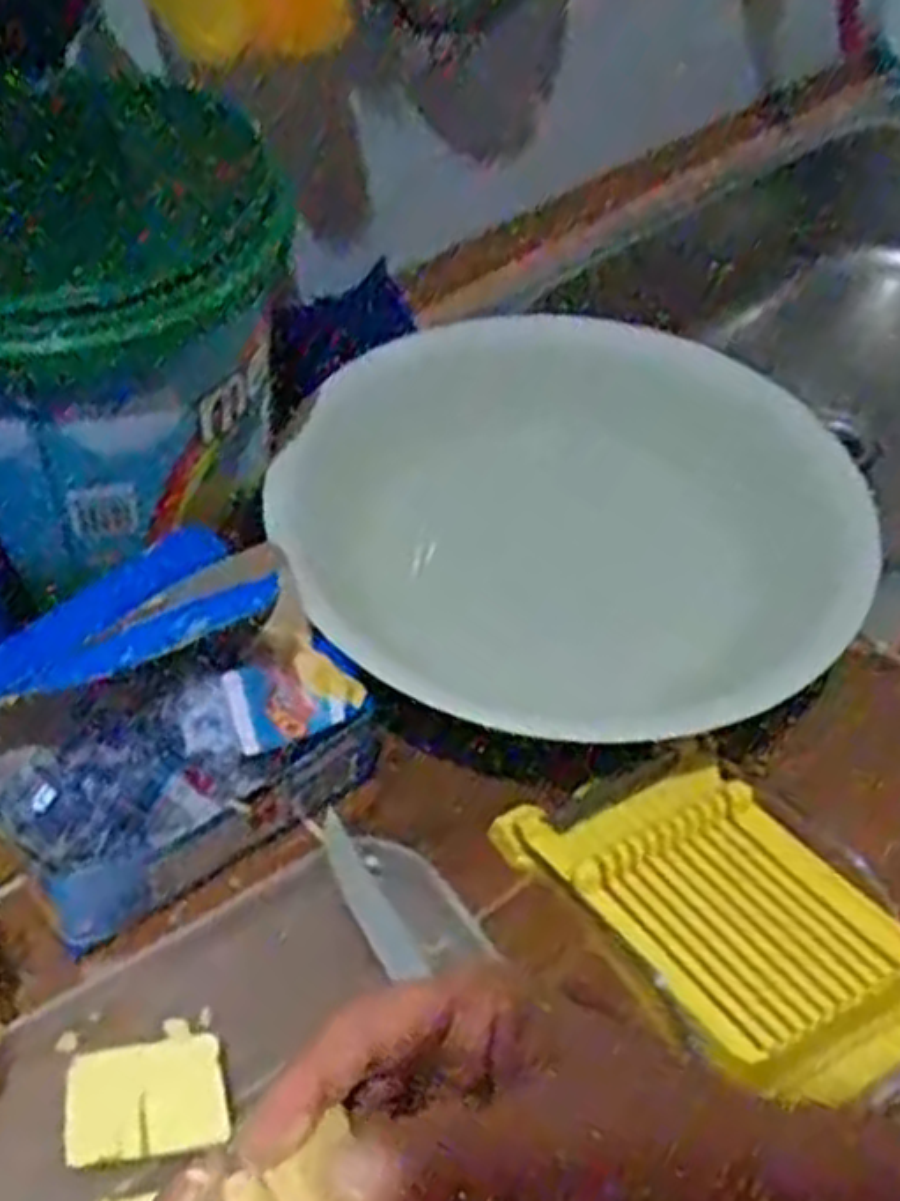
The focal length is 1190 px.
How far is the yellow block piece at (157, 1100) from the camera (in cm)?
50.1
